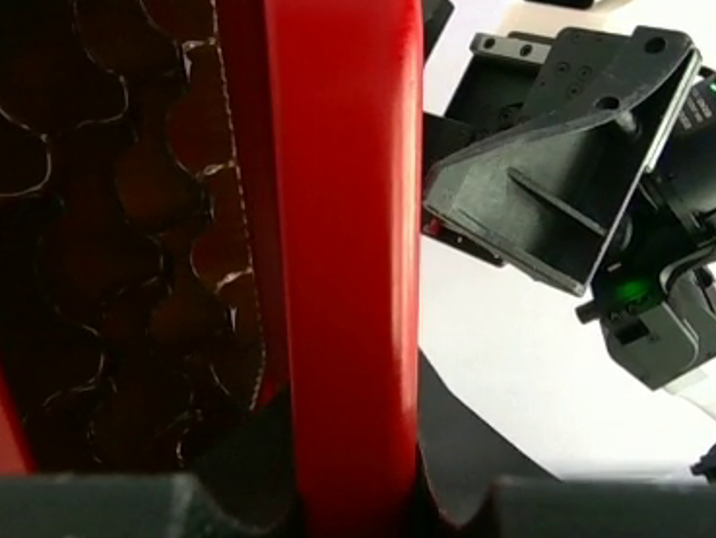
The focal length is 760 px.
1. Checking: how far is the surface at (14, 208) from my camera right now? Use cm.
Roughly 14.1 cm.
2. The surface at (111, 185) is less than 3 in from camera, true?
No.
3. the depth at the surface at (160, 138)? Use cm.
Approximately 21.2 cm.
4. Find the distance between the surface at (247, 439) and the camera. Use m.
Close to 0.089 m.
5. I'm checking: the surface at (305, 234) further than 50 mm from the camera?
Yes.
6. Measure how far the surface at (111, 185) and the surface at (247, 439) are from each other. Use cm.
Close to 11.1 cm.
